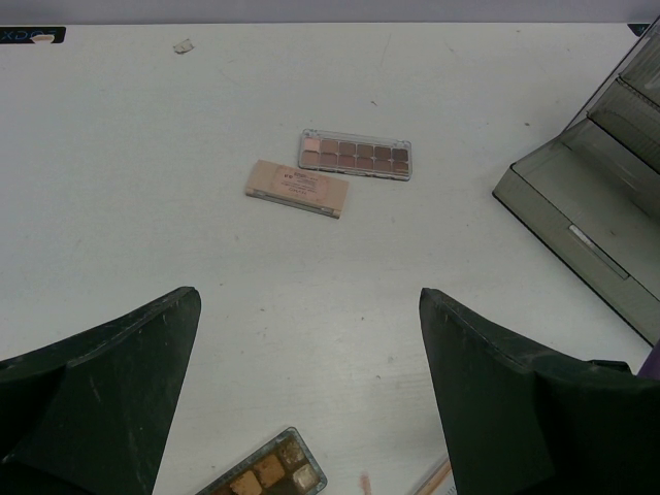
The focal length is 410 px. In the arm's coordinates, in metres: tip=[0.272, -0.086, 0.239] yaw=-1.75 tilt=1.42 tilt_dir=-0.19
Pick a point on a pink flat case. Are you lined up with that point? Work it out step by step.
Pink flat case: at (296, 188)
Spot straight below the gripper: (286, 406)
Gap right in the picture ≈ -0.002 m
Gap up in the picture ≈ 0.220 m
Picture right, in the arm's axes = (cos(yaw), sin(yaw)) = (cos(-1.75), sin(-1.75)) = (-0.178, -0.984)
Picture up, in the arm's axes = (-sin(yaw), cos(yaw)) = (0.984, -0.178)
Move = gap right × picture right + gap up × picture up = -0.002 × (-0.178, -0.984) + 0.220 × (0.984, -0.178) = (0.217, -0.037) m
New position = tip + move = (0.272, -0.086) + (0.217, -0.037) = (0.489, -0.123) m
Length of the move = √(0.217² + (-0.037)²) = 0.220 m
Lined up (within 0.02 m)? 0.220 ≥ 0.02, so no
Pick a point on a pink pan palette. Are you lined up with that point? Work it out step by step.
Pink pan palette: at (356, 155)
Spot straight below the gripper: (286, 406)
Gap right in the picture ≈ 0.066 m
Gap up in the picture ≈ 0.276 m
Picture right, in the arm's axes = (cos(yaw), sin(yaw)) = (cos(-1.75), sin(-1.75)) = (-0.178, -0.984)
Picture up, in the arm's axes = (-sin(yaw), cos(yaw)) = (0.984, -0.178)
Move = gap right × picture right + gap up × picture up = 0.066 × (-0.178, -0.984) + 0.276 × (0.984, -0.178) = (0.260, -0.114) m
New position = tip + move = (0.272, -0.086) + (0.260, -0.114) = (0.532, -0.200) m
Length of the move = √(0.260² + (-0.114)²) = 0.284 m
Lined up (within 0.02 m)? 0.284 ≥ 0.02, so no
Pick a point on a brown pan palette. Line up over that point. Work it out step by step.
Brown pan palette: at (263, 474)
Spot straight below the gripper: (286, 406)
Gap right in the picture ≈ -0.016 m
Gap up in the picture ≈ -0.052 m
Picture right, in the arm's axes = (cos(yaw), sin(yaw)) = (cos(-1.75), sin(-1.75)) = (-0.178, -0.984)
Picture up, in the arm's axes = (-sin(yaw), cos(yaw)) = (0.984, -0.178)
Move = gap right × picture right + gap up × picture up = -0.016 × (-0.178, -0.984) + (-0.052) × (0.984, -0.178) = (-0.048, 0.025) m
New position = tip + move = (0.272, -0.086) + (-0.048, 0.025) = (0.224, -0.061) m
Length of the move = √((-0.048)² + 0.025²) = 0.054 m
Already lined up (within 0.02 m)? 0.054 ≥ 0.02, so no
